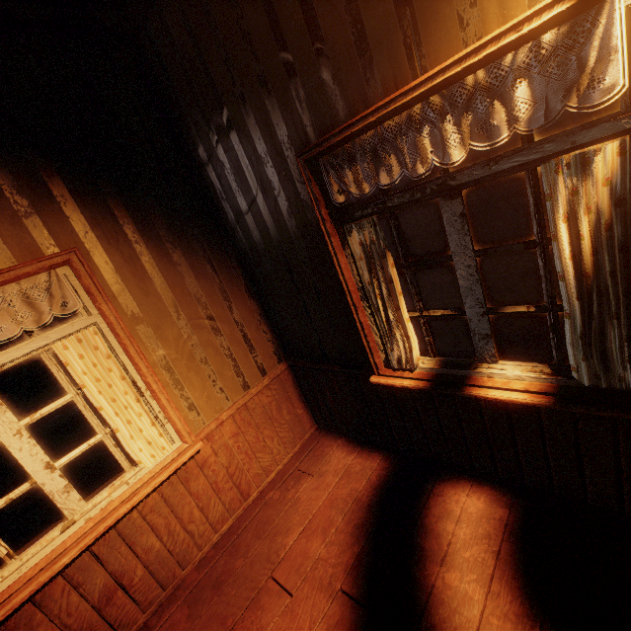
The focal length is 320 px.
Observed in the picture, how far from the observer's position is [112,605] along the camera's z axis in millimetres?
2089

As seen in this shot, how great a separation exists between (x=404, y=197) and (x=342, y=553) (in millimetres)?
2303

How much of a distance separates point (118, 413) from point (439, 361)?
2185 millimetres

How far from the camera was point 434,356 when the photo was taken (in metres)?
2.10

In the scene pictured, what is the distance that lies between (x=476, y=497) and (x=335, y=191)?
7.28ft

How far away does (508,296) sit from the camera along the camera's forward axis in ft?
21.7

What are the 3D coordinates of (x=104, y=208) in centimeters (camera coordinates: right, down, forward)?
(-146, -73, 218)

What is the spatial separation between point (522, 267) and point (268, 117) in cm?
786

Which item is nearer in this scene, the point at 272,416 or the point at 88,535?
the point at 88,535

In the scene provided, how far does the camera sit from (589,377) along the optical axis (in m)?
1.49

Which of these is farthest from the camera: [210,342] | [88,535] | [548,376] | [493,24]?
[210,342]

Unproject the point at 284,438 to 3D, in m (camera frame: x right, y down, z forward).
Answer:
(-0.31, 1.23, 3.14)

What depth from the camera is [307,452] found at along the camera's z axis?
316 centimetres

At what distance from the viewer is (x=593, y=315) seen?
136 centimetres

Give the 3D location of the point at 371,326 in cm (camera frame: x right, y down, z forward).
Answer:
(39, 8, 222)

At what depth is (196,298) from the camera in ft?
8.55

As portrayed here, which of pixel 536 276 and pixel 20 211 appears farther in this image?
pixel 536 276

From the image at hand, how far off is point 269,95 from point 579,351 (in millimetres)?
2172

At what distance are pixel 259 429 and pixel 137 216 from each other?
80.3 inches

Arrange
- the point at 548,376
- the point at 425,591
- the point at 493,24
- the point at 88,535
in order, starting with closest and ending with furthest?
the point at 493,24, the point at 548,376, the point at 425,591, the point at 88,535

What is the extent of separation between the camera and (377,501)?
2.40 meters

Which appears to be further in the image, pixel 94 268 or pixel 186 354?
pixel 186 354

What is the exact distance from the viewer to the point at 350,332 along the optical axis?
8.09 ft
